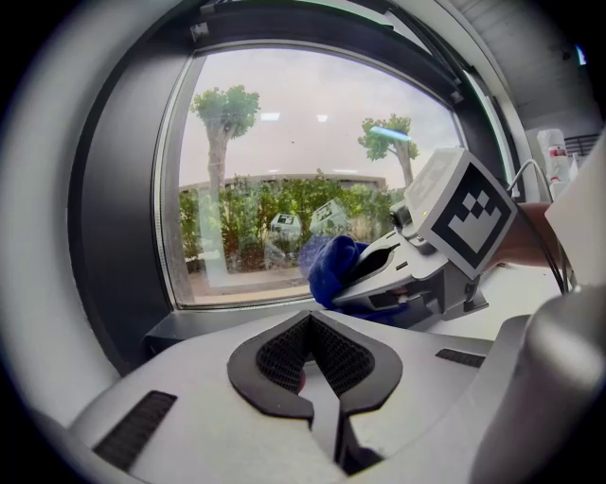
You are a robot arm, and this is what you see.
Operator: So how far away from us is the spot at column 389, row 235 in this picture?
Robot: 170 mm.
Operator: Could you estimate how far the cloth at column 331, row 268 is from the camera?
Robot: 161 mm.
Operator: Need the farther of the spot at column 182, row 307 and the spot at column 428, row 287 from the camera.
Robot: The spot at column 182, row 307.
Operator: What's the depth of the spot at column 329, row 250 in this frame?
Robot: 164 mm.
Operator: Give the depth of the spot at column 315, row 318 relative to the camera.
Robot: 94 mm.
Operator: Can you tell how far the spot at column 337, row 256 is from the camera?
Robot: 168 mm.
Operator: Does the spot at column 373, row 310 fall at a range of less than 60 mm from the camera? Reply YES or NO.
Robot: NO.
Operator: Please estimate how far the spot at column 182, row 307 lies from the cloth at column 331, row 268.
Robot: 250 mm.
